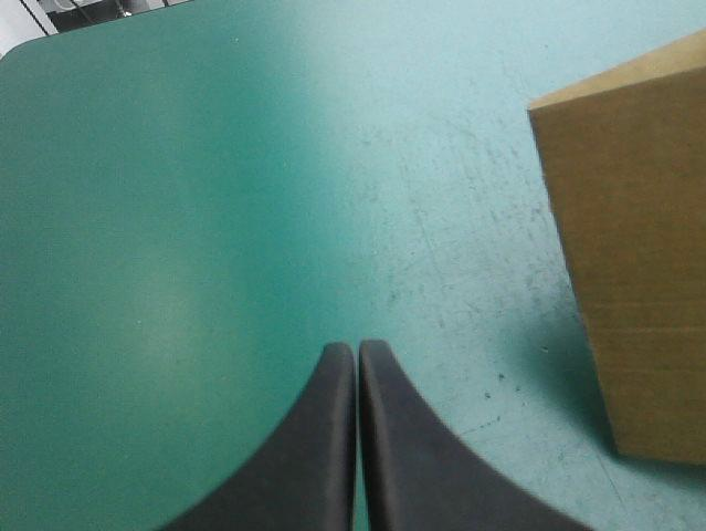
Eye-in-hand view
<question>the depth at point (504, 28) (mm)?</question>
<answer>Maybe 439 millimetres.</answer>
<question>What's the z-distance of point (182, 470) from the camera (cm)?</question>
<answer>Somewhere near 29.8 centimetres.</answer>
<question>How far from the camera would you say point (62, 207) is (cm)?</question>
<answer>It's about 40.2 centimetres away.</answer>
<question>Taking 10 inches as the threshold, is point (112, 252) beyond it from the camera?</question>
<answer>Yes</answer>
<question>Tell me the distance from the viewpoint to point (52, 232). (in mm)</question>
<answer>Its depth is about 391 millimetres.</answer>
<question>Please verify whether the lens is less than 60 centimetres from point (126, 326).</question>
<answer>Yes</answer>
